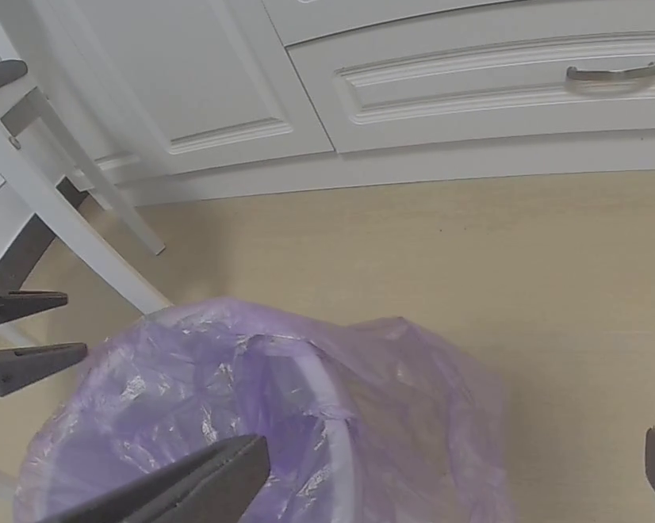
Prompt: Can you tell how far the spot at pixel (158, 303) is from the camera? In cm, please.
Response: 47.6

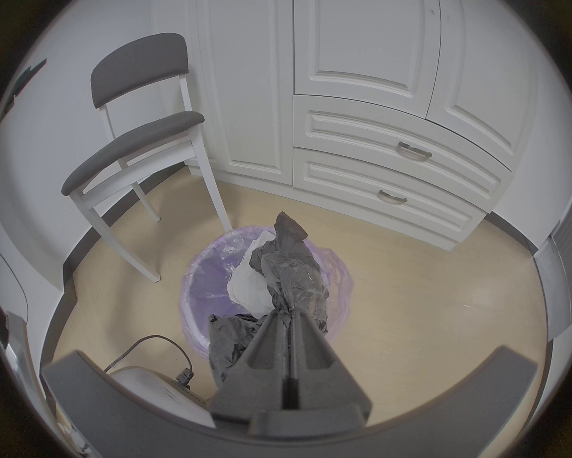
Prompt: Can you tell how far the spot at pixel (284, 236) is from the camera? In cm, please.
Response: 11.6

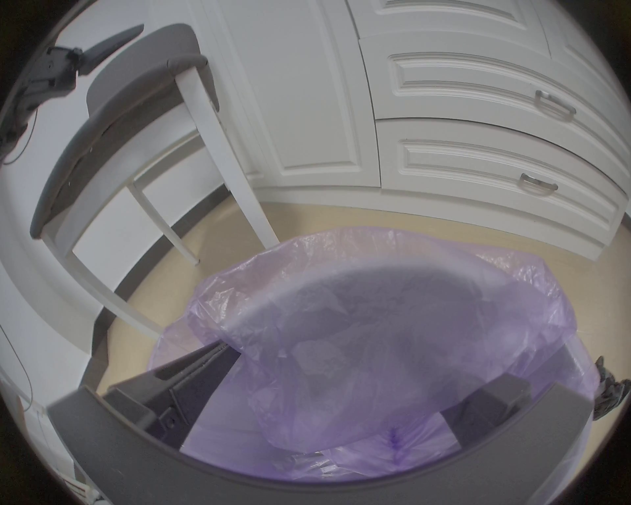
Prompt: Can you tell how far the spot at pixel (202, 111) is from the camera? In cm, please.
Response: 13.3

